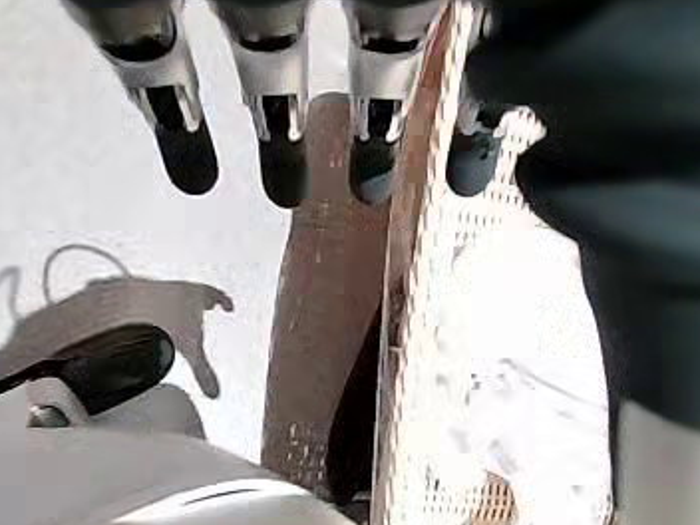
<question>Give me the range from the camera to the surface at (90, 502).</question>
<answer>Roughly 4.7 in from the viewpoint.</answer>
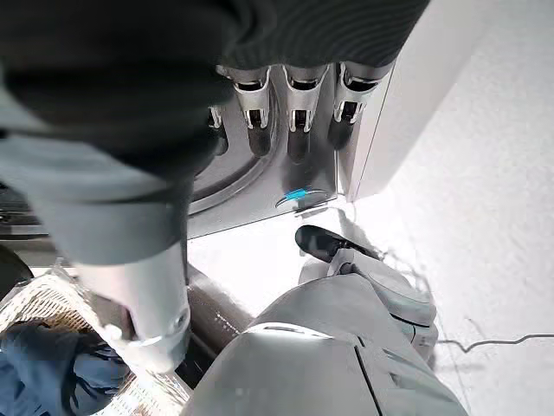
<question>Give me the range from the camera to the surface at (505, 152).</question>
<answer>Roughly 22.3 in from the viewpoint.</answer>
